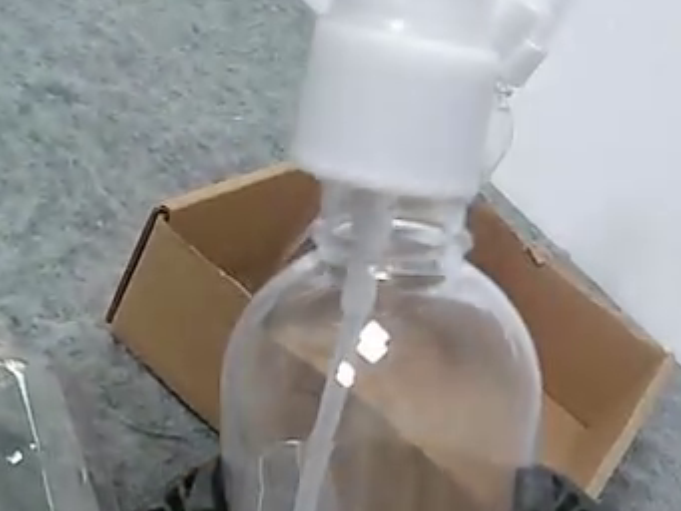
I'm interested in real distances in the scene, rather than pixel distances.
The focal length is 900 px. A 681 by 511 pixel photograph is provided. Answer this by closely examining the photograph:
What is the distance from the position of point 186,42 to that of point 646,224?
0.256 metres

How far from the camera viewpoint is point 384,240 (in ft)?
0.377

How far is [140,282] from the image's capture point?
0.275 m

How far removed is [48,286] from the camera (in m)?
0.294

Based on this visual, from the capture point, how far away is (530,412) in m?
0.126

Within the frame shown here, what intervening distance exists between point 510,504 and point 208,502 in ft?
0.136

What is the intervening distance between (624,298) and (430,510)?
390mm

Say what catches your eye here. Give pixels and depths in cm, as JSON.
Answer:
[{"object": "held bottle", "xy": [382, 408], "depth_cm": 11.6}]

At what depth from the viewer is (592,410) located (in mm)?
368

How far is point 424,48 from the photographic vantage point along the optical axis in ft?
0.339

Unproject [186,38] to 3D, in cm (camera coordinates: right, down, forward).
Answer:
(-7.8, -11.0, 47.6)

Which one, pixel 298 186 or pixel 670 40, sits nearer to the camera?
pixel 298 186

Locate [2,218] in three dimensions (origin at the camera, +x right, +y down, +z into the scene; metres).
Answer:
(-0.111, -0.012, 0.308)

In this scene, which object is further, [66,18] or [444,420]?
[66,18]

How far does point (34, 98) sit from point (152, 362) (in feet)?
0.467

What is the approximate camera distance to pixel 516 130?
514 mm

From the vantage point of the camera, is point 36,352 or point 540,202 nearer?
point 36,352

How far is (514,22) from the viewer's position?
10.92 inches
